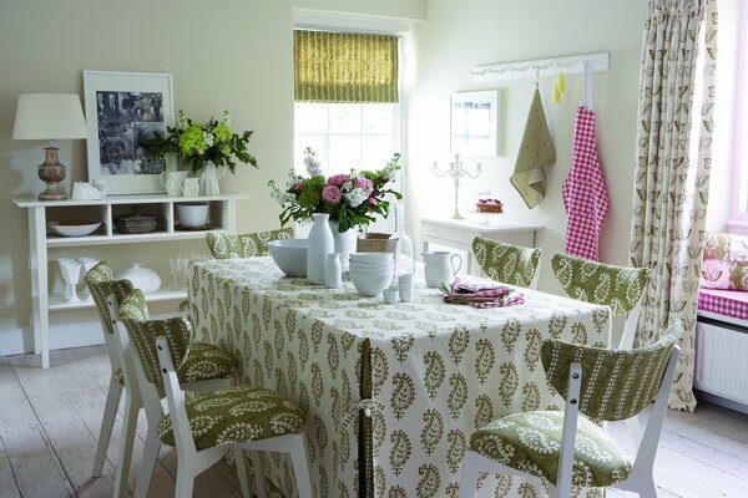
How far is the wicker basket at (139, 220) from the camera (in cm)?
519.1
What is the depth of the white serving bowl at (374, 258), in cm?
301.2
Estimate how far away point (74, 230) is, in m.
5.03
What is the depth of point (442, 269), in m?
3.18
